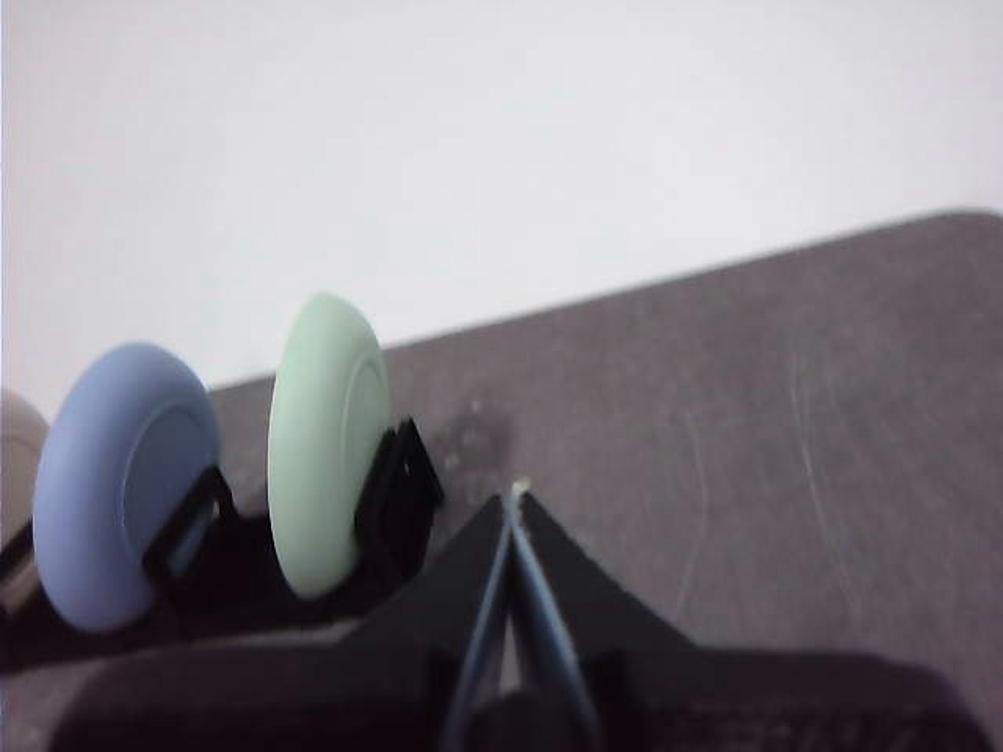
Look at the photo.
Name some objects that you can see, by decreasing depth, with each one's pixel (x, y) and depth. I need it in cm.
- blue plate: [127, 444]; 43.9 cm
- green plate: [329, 417]; 40.0 cm

